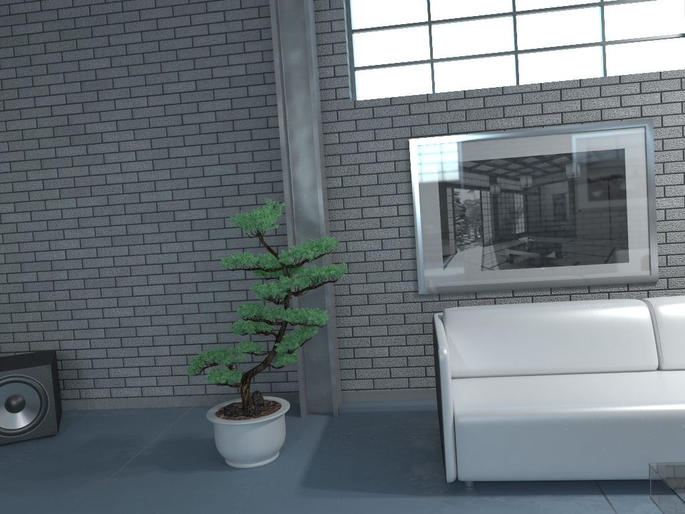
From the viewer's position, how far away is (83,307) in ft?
13.8

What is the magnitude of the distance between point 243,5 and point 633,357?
3.17m

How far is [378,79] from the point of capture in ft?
13.3

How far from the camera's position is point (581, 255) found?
375 cm

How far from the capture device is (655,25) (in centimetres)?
380

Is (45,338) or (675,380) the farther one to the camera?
(45,338)

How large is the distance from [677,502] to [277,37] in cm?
312

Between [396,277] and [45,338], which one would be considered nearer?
[396,277]

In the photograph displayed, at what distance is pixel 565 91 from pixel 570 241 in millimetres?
943

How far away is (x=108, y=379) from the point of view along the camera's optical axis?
424 cm

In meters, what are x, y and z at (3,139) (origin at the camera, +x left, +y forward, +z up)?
(2.41, 4.20, 0.83)

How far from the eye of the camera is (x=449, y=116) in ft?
12.5

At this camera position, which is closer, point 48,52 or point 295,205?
point 295,205

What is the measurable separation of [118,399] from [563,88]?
12.0 feet

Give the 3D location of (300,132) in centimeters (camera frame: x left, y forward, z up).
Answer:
(27, 372, 78)

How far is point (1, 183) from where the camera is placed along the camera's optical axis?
4.23 metres

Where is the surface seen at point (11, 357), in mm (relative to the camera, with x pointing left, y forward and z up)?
(2238, 4014, -677)

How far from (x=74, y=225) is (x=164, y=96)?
1.11 m

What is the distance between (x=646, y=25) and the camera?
3806 millimetres

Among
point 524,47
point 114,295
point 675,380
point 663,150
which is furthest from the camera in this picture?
point 114,295

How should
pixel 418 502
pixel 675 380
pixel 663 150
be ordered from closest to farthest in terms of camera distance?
pixel 418 502, pixel 675 380, pixel 663 150

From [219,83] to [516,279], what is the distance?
2354mm

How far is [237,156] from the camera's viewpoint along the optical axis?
157 inches
